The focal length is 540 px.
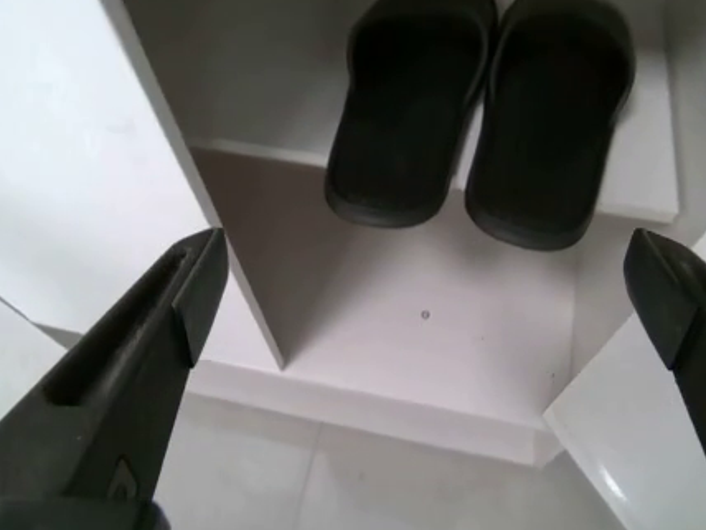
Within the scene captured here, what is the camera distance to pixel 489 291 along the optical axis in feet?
1.517

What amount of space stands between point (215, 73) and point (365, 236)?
0.192m

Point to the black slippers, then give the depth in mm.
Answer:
(494, 99), 287 mm

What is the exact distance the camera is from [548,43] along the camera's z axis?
289mm

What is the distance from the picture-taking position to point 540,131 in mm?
275

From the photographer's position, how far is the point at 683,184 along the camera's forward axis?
0.262 meters

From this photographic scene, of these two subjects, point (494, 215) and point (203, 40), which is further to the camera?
point (203, 40)

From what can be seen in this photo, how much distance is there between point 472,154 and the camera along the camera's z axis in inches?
11.55

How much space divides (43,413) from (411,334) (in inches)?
15.33

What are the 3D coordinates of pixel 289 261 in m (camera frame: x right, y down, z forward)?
(-0.058, -0.003, 0.506)

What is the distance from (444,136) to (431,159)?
16 millimetres

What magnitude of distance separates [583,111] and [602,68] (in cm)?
2.7

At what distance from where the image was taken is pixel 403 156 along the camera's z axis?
0.284 metres

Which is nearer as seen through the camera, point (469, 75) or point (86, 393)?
point (86, 393)

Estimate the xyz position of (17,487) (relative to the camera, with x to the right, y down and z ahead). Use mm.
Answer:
(-40, 27, 67)

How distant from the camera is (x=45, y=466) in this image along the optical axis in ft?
0.226

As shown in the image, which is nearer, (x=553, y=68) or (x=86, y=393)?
(x=86, y=393)

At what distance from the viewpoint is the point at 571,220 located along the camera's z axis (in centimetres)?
25.9
